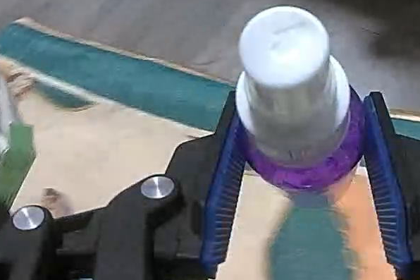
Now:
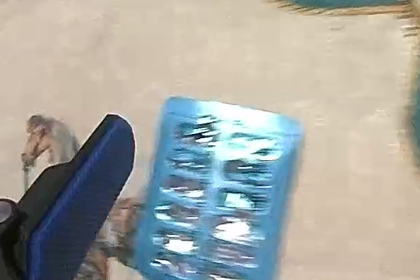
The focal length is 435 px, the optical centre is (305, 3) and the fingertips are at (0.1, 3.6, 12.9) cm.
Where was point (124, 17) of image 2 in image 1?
[118, 147]
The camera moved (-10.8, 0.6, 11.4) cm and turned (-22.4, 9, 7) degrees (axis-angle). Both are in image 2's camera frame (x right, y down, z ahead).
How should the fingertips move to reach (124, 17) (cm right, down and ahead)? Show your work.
In image 1: (118, 147)
Lens distortion: too large to triangulate
Depth ≈ 22.2 cm
Right of the camera ≈ -9.9 cm
Down from the camera ≈ 0.8 cm
Offset = (right, down, depth) - fingertips = (-9.9, 0.8, 22.2) - (0.1, 3.6, 12.9) = (-10.0, -2.8, 9.3) cm
Between the fingers? no
